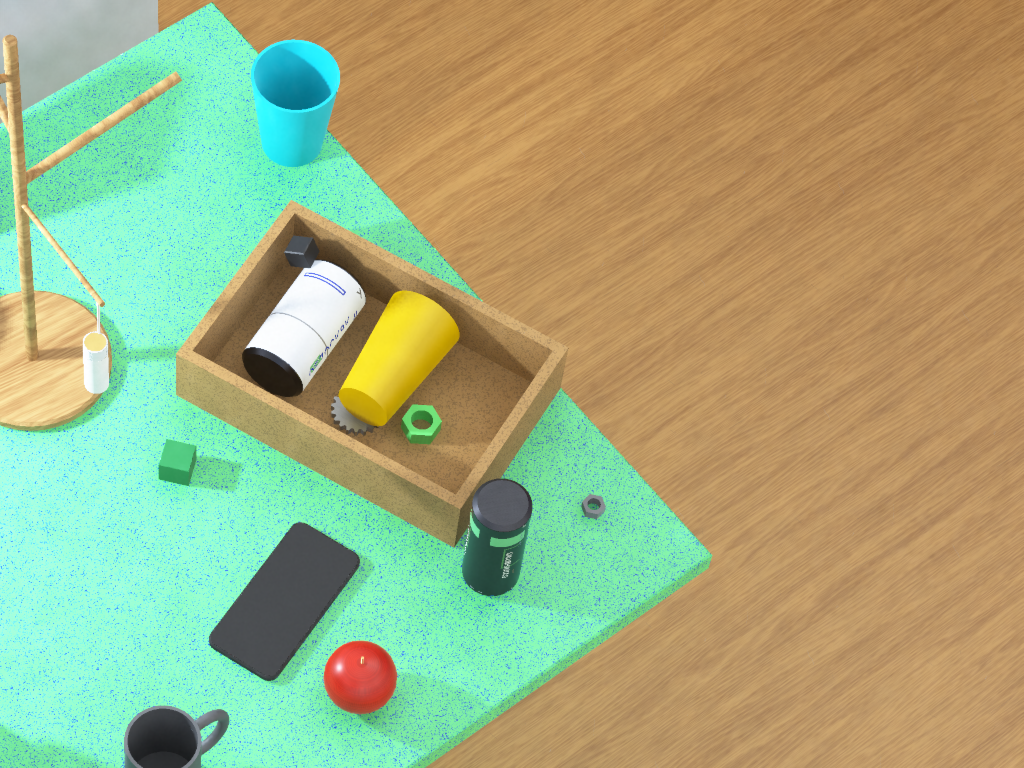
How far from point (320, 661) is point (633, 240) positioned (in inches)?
51.64

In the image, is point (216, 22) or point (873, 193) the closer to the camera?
point (216, 22)

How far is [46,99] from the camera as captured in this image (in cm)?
326.9

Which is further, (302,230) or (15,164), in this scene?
(302,230)

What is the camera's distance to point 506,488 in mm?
2942

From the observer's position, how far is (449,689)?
2987 millimetres

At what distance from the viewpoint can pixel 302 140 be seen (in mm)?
3205

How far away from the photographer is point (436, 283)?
311.3 cm

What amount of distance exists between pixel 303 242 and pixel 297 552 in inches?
11.70

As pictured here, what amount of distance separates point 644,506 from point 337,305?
1.116ft

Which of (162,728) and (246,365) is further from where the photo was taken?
(246,365)

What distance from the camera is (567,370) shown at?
13.398 feet

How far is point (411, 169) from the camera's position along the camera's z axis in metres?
4.21

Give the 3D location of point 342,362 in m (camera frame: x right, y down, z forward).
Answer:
(-0.159, -0.020, 3.144)

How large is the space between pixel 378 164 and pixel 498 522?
1.36 m

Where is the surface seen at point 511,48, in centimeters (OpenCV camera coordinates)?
(-0.1, -43.3, 432.0)

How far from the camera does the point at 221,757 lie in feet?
9.63

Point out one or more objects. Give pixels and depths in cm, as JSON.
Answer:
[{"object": "nut", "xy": [424, 415], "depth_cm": 311.4}, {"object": "can", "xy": [304, 328], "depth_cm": 308.4}]
